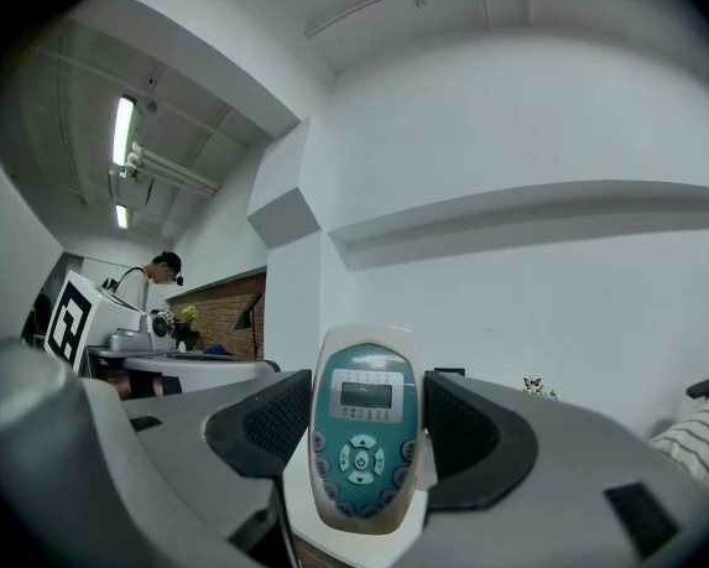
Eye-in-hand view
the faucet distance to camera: no faucet in this image
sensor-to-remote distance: 70 mm
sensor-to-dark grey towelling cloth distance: dark grey towelling cloth not found
